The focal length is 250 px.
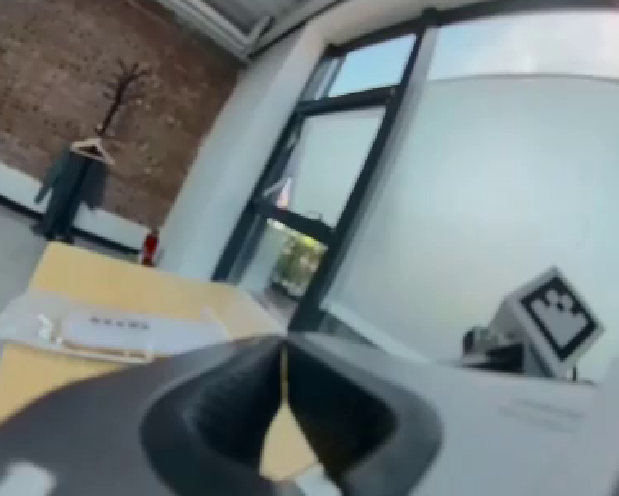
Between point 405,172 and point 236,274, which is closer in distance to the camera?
point 405,172

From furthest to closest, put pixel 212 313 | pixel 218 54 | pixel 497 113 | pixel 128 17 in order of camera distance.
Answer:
pixel 218 54 > pixel 128 17 > pixel 497 113 > pixel 212 313

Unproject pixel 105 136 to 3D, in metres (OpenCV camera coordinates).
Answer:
(-1.890, -0.996, 1.683)

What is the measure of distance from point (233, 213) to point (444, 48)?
170.7cm

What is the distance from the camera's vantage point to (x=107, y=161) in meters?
1.588

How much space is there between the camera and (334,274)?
42.83 inches

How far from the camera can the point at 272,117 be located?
5.309 ft

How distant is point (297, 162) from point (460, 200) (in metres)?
1.120

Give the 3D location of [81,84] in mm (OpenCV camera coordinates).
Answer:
(-2044, -1428, 1355)

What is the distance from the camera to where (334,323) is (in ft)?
3.669

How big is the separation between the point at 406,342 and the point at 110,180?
2.642 m

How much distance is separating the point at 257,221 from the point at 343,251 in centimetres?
89.2

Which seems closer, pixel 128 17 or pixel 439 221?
pixel 439 221

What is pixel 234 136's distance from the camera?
1.688 meters

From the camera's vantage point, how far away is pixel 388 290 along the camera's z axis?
1.013m

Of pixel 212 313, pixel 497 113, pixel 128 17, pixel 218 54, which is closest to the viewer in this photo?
pixel 212 313

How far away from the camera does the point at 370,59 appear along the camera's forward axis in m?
1.456

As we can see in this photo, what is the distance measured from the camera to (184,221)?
1.849m

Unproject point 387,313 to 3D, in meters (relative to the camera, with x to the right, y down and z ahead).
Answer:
(0.317, 0.270, 0.996)

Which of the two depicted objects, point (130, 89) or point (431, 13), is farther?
point (130, 89)

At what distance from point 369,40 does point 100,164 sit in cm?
252.5

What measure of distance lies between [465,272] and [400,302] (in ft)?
0.894

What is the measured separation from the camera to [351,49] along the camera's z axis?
1.572 metres
